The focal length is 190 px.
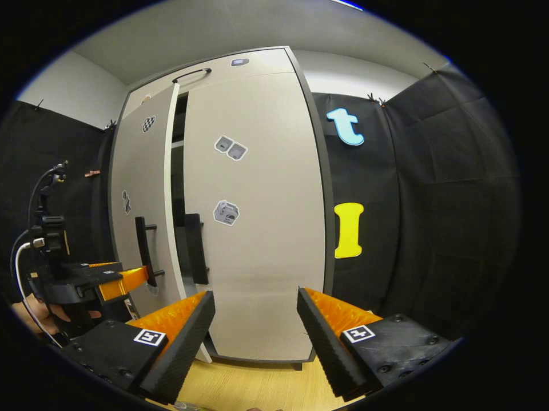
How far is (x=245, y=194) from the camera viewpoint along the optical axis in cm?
30.1

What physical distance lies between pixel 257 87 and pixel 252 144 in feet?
0.532

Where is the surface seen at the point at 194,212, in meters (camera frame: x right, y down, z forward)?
(-0.140, 0.014, 0.301)

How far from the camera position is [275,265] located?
0.297 metres

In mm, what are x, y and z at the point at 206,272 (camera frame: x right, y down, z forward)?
(-116, 133, 286)

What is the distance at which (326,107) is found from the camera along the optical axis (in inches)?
39.11

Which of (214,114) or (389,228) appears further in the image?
(389,228)

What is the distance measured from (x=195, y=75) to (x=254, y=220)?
457mm

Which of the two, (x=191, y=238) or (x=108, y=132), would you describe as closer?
(x=191, y=238)

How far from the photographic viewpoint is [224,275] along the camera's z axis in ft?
0.979

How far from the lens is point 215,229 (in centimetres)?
30.0

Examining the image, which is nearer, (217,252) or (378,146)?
(217,252)

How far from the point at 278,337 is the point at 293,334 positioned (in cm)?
3.4

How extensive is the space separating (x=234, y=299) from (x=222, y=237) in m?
0.140

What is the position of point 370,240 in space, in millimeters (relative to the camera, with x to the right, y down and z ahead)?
(558, 222, 940)

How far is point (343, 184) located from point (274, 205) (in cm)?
76.9

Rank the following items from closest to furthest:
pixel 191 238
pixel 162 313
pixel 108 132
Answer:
pixel 162 313 → pixel 191 238 → pixel 108 132

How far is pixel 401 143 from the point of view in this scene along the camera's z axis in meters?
0.891

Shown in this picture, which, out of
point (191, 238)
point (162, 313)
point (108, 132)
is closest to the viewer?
point (162, 313)

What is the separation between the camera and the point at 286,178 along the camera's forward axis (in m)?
0.300

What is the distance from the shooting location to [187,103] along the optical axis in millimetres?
313

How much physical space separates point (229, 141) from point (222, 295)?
328 mm

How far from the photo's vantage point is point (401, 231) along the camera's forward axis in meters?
0.909
